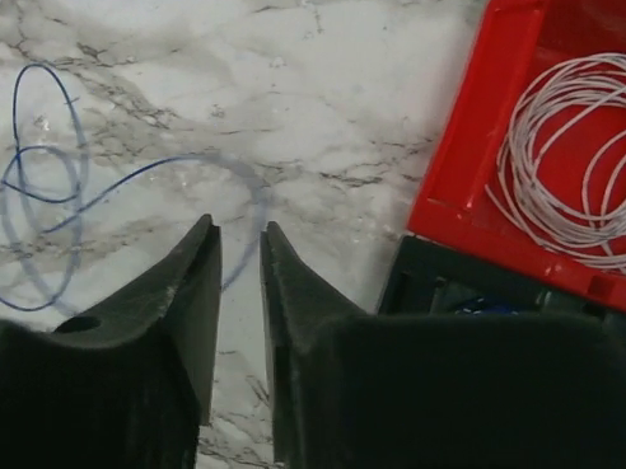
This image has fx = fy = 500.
Right now, the white coil is 19.2 centimeters from the gripper tips.
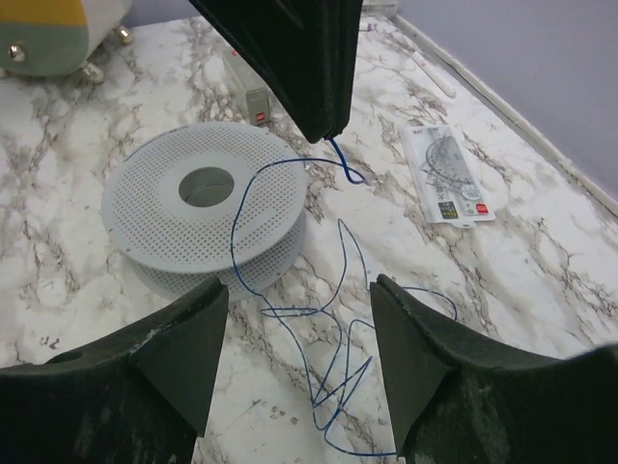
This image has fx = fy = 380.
Right now, the perforated disc seen at column 172, row 197 is 25.7 centimeters from the gripper tips.
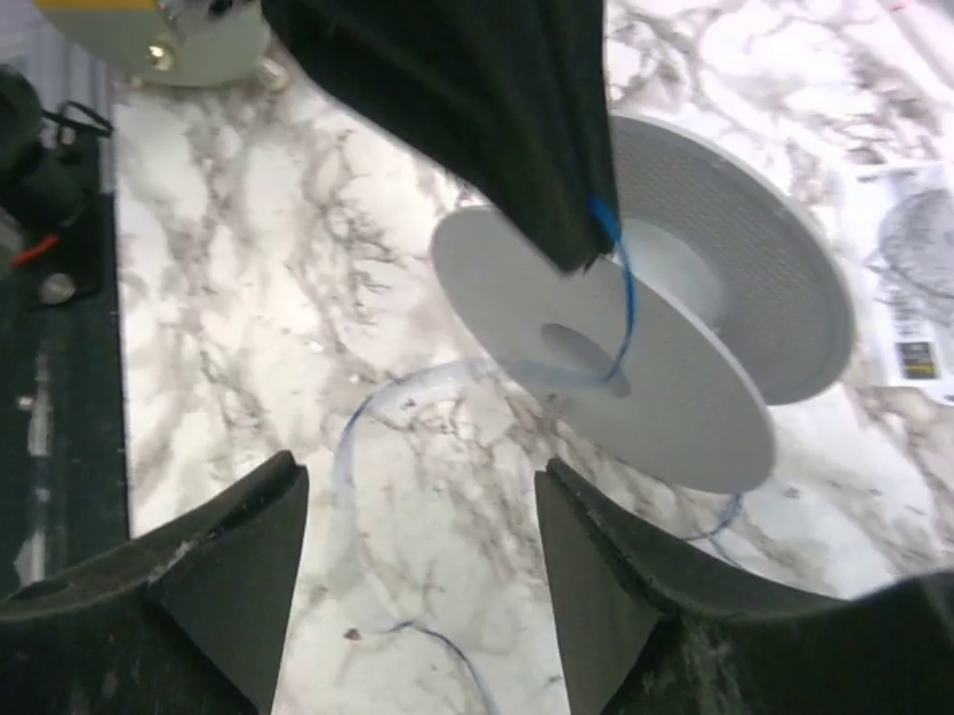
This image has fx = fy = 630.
Right now, the spool seen at column 745, row 321 is 22.5 centimeters from the gripper tips.
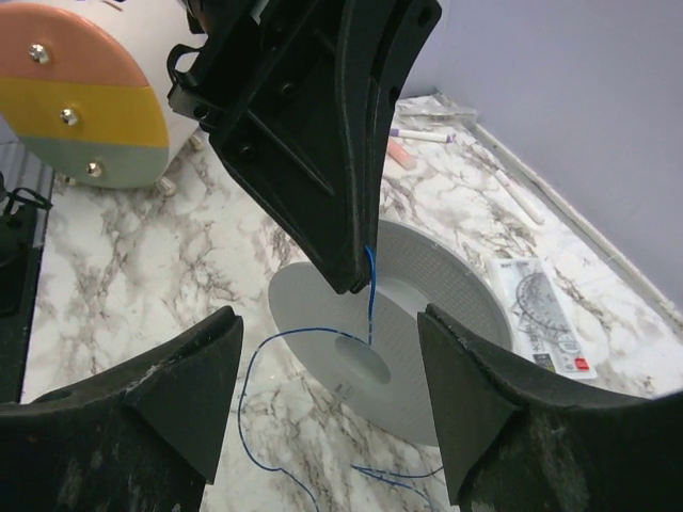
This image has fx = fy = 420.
Right now, the spool seen at column 378, row 379 is 22.4 centimeters from the gripper tips.
